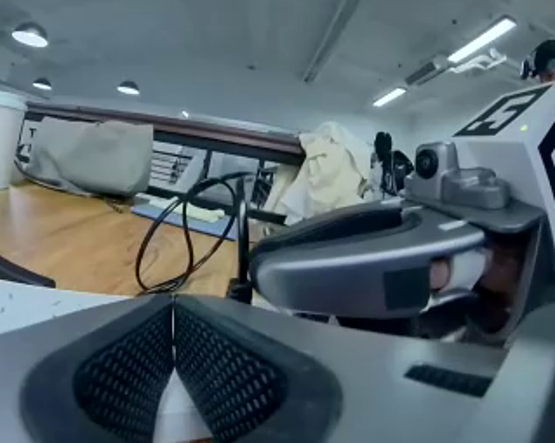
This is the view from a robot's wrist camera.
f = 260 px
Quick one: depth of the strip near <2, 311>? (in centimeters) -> 8.8 cm
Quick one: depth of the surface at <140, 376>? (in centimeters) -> 7.9 cm
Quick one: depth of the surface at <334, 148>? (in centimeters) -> 67.6 cm
